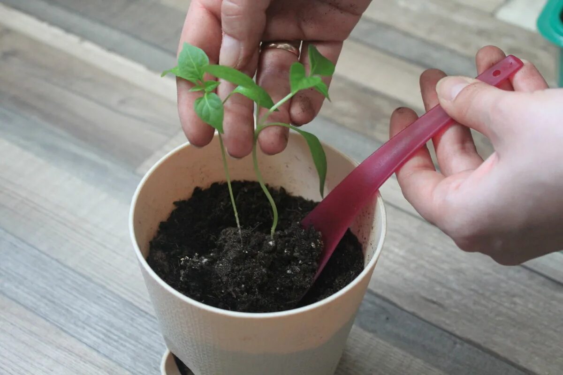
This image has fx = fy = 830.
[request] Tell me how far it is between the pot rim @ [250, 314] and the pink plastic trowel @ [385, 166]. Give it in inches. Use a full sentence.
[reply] The Euclidean distance from the pot rim @ [250, 314] to the pink plastic trowel @ [385, 166] measures 4.5 inches.
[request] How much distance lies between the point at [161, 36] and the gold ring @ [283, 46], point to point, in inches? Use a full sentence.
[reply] As the crow flies, the point at [161, 36] to the gold ring @ [283, 46] is 9.8 inches.
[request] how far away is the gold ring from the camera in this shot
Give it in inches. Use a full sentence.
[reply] In this image, the depth of the gold ring is roughly 19.1 inches.
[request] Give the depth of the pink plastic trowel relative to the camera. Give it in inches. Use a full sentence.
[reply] Measured from the camera, the pink plastic trowel is 17.2 inches away.
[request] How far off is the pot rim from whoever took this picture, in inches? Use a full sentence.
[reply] Seen from the camera, the pot rim lies at a depth of 14.9 inches.
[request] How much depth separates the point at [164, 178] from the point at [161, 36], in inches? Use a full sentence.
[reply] Depth-wise, the point at [161, 36] exceeds the point at [164, 178] by 9.9 inches.
